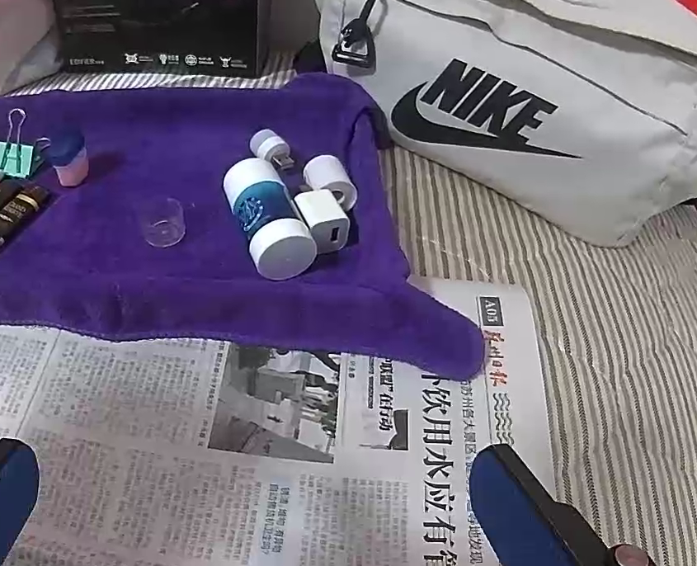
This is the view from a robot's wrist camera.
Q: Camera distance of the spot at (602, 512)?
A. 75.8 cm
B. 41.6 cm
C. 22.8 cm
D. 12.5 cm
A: C
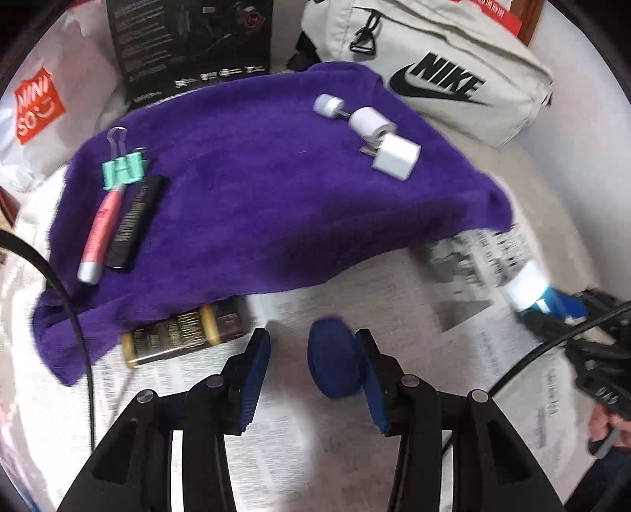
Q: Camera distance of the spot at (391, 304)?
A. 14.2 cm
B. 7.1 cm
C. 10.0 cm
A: A
